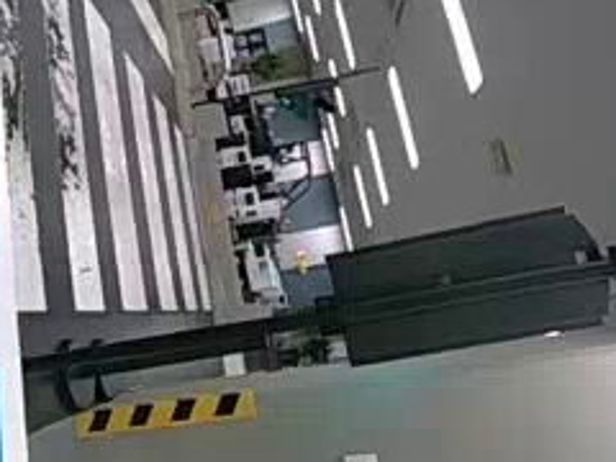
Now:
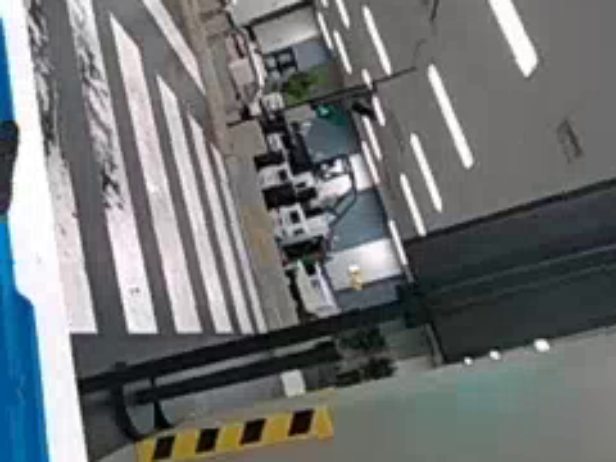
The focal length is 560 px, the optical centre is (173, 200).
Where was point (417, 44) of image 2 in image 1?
[380, 45]
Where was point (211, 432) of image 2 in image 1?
[145, 408]
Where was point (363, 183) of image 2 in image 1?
[318, 170]
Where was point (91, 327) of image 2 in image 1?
[40, 306]
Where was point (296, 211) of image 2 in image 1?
[251, 193]
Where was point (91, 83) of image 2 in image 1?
[58, 64]
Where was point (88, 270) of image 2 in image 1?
[42, 251]
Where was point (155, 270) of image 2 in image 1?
[106, 251]
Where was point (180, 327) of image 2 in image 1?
[127, 305]
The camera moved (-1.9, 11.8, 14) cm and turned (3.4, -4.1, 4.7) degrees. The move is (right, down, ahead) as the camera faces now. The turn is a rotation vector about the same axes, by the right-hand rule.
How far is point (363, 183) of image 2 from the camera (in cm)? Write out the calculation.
Same point in image 1: (318, 170)
Lens distortion: small
Corrected for the turn = (318, 170) rotated by (-3.4, 4.1, -4.7) degrees = (360, 189)
Disparity in y = 189 − 183 = 6 px, too small to triangulate
Estimated depth ≈ 1028.0 cm
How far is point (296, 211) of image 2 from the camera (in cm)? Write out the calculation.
Same point in image 1: (251, 193)
Lens distortion: small
Corrected for the turn = (251, 193) rotated by (-3.4, 4.1, -4.7) degrees = (293, 218)
Disparity in y = 218 − 211 = 7 px, too small to triangulate
Estimated depth ≈ 961.6 cm
